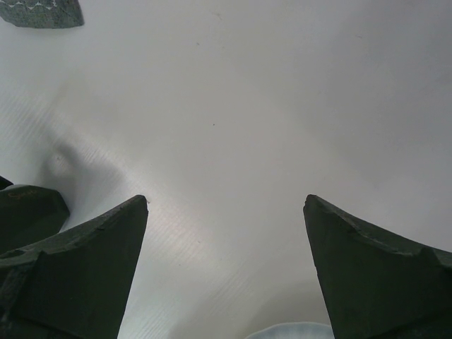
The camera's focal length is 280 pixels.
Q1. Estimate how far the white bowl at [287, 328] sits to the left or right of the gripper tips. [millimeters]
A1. Right 62 mm

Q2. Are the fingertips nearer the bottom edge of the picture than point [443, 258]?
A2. No

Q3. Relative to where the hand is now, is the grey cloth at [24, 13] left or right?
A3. Left

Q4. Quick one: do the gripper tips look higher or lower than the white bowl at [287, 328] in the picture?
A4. Higher

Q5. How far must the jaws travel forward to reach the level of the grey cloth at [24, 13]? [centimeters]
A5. 22.7 cm

